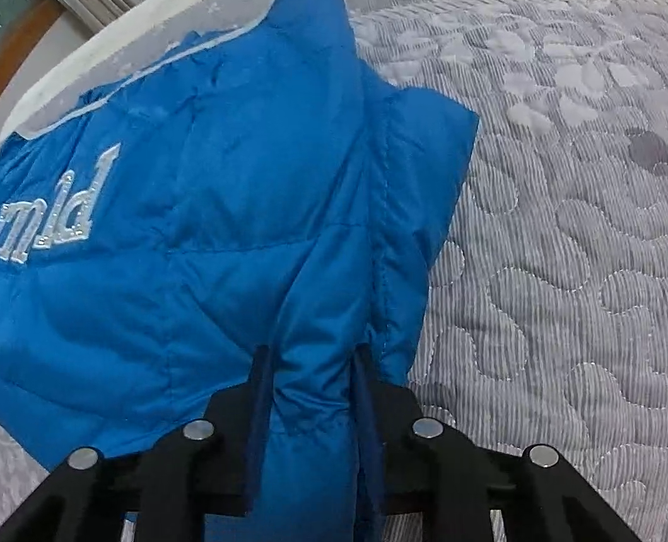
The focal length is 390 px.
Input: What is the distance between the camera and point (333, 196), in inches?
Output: 4.7 inches.
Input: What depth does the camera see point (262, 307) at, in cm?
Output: 11.5 centimeters.
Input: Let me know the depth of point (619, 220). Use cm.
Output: 12.4 centimeters.
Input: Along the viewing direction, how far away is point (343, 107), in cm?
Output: 12.6 centimeters.
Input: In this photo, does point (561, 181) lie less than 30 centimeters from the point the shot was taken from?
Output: Yes.
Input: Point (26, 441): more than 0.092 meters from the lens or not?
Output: Yes.
